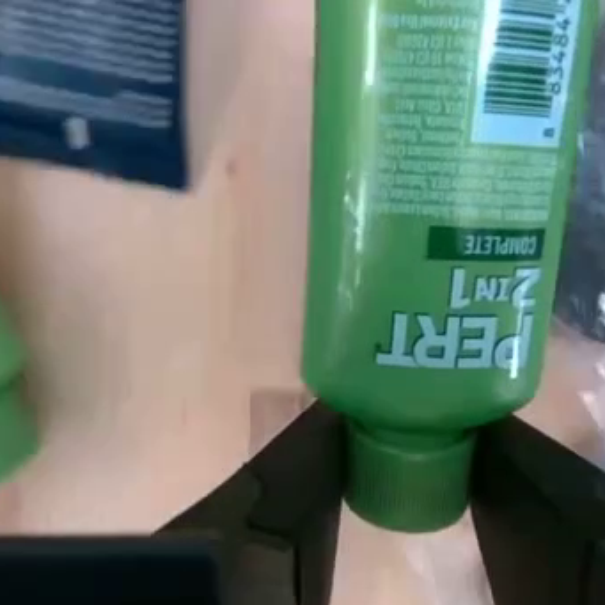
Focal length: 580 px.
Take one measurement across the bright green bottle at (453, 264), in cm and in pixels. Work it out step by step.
Actual size: about 3.5 cm
Edges: (310, 259), (558, 268)
Size in pixels = sqrt((558 - 310)^2 + (268 - 259)^2) = 248 px
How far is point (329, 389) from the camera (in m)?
0.086
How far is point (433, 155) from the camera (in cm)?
7.2
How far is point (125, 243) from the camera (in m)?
0.131
